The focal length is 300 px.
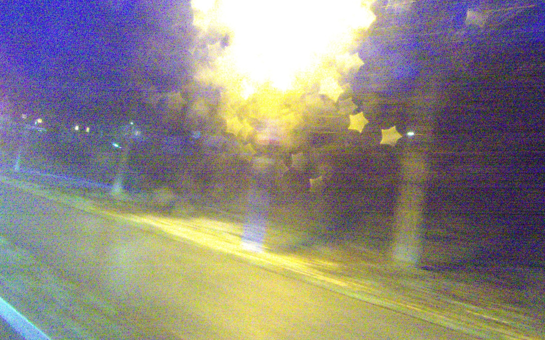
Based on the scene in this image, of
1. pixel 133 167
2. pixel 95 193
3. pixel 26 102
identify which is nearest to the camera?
pixel 95 193

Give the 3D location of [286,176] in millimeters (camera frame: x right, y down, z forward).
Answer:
(674, 295, 15077)

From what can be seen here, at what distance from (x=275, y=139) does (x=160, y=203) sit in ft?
33.6

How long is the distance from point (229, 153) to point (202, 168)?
7.58 metres

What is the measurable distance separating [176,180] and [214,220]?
21.4 meters

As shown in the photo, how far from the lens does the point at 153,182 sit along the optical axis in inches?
1207

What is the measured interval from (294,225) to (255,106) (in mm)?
5373

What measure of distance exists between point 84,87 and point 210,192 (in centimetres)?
833

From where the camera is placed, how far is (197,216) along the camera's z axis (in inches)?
426

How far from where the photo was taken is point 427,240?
27.4ft

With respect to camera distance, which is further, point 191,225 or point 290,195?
point 290,195

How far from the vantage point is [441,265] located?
7231 millimetres

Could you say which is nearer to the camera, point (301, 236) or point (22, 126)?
point (301, 236)

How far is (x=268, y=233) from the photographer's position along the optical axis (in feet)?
29.1

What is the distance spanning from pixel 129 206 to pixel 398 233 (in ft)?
30.0

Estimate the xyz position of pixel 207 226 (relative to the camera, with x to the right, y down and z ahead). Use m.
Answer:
(-1.80, 1.52, 8.27)

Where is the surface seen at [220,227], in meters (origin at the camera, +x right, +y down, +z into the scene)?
(-1.51, 1.61, 8.68)

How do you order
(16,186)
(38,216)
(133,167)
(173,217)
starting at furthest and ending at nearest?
1. (133,167)
2. (16,186)
3. (173,217)
4. (38,216)

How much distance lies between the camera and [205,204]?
15296mm

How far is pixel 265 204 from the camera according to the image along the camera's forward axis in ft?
42.1

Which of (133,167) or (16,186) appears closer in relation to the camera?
(16,186)

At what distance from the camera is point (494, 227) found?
8.18 metres

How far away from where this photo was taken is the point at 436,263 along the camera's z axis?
7.35 meters
